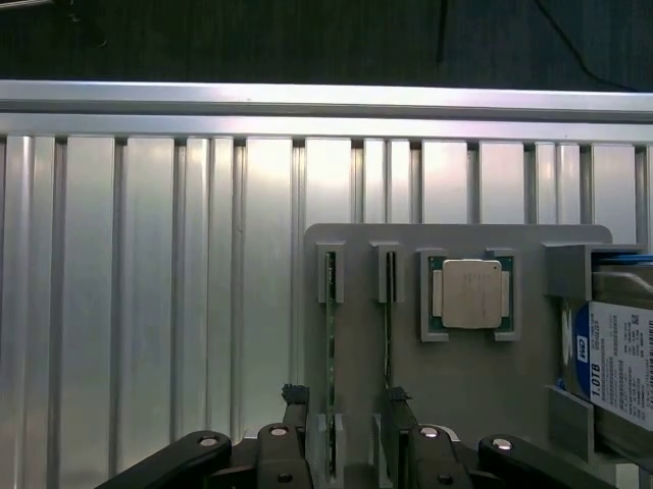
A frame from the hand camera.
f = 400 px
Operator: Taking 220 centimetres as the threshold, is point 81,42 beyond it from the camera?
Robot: no
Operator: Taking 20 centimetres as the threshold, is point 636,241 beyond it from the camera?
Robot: yes
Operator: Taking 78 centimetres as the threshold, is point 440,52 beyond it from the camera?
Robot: yes
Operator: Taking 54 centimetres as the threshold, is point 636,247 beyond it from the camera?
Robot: no
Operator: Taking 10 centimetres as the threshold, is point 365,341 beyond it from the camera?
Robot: yes
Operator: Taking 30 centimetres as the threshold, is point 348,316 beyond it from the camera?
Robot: no
